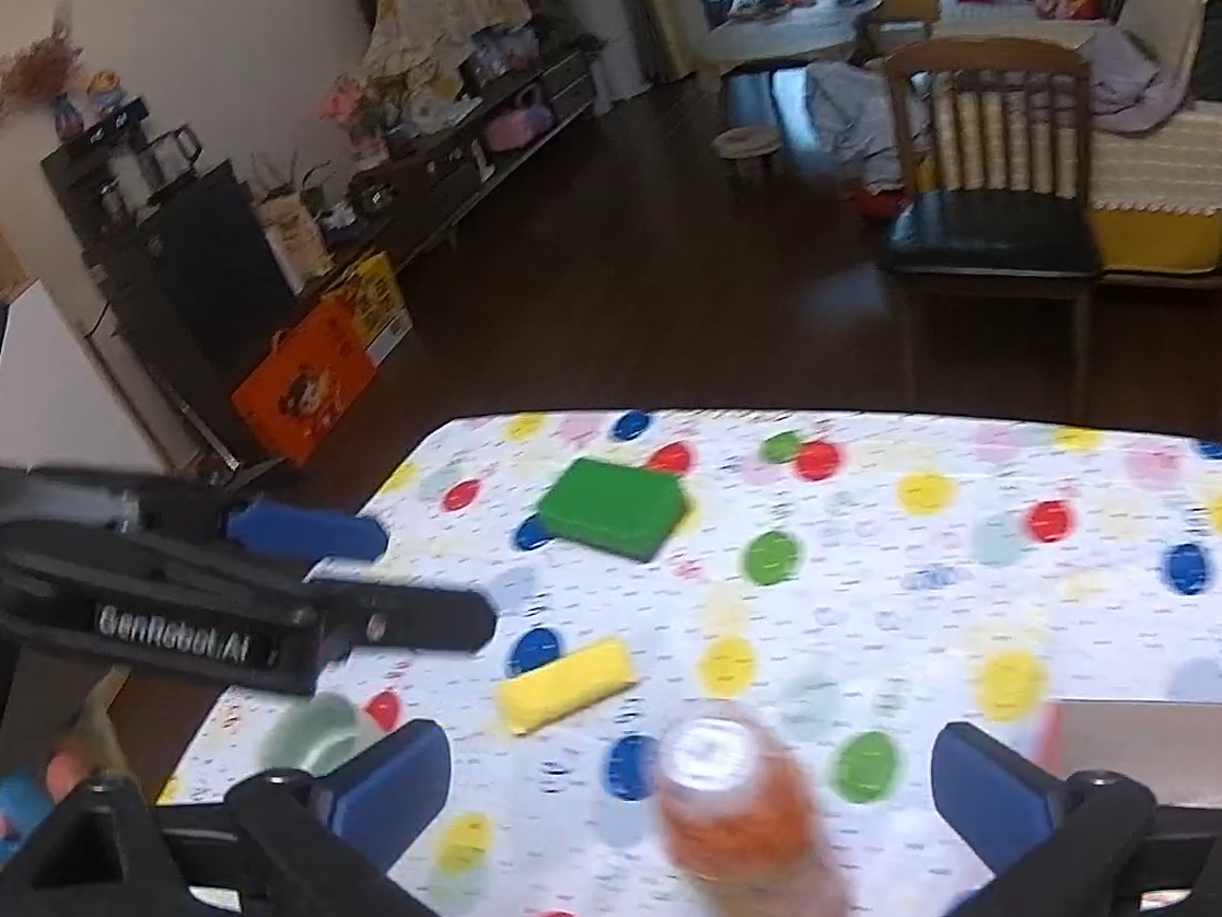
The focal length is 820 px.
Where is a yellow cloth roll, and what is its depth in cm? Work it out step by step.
Location: (593, 672)
Edge pixels: (500, 714), (628, 656)
Size in pixels = √((628 − 500)² + (714 − 656)²) = 141 px
Actual size ≈ 9.5 cm
Distance from the camera = focal length × actual size / size in pixels = 820 × 9.5 / 141 = 55.2 cm
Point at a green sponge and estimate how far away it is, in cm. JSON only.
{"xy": [617, 509], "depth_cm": 62.1}
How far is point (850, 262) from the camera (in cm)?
231.8
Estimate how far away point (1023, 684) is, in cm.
46.3
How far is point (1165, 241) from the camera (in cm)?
159.8
